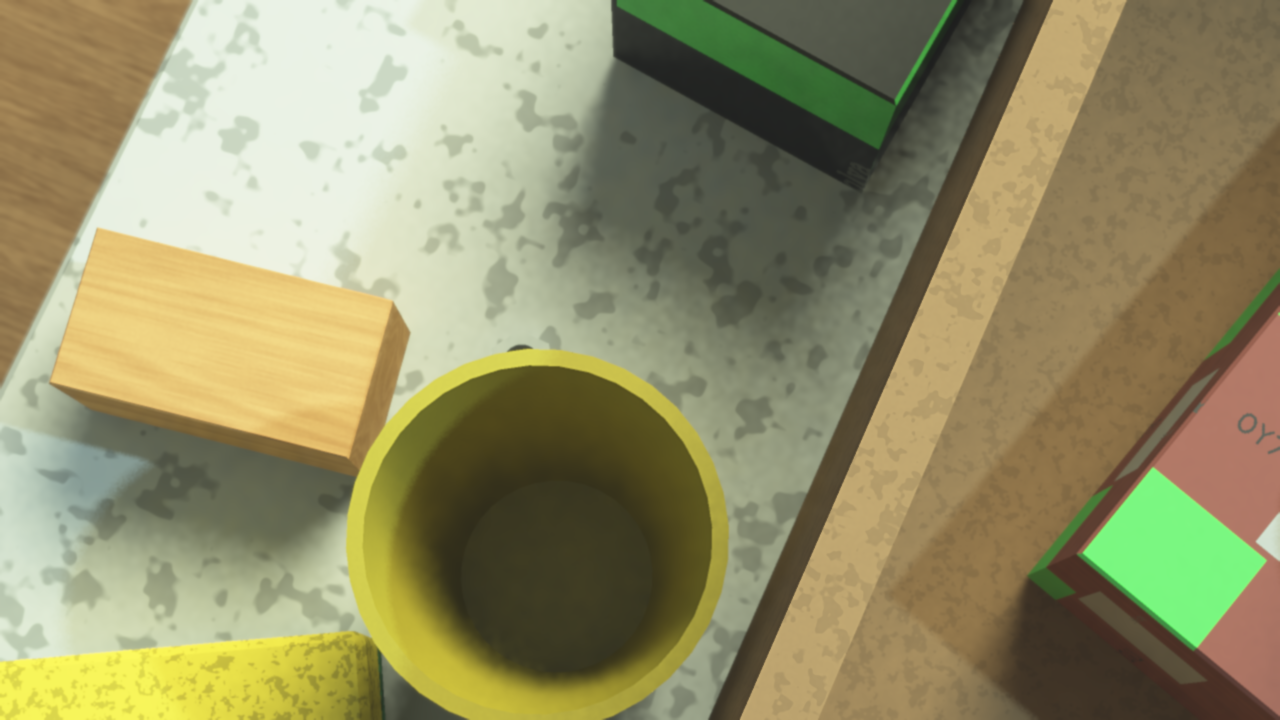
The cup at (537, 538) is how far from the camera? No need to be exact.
It's roughly 460 mm from the lens.
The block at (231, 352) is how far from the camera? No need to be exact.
It's roughly 436 mm from the lens.
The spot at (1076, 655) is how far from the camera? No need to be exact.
It's roughly 456 mm from the lens.
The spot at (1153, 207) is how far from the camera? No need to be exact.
It's roughly 475 mm from the lens.
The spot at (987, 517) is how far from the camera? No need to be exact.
It's roughly 462 mm from the lens.
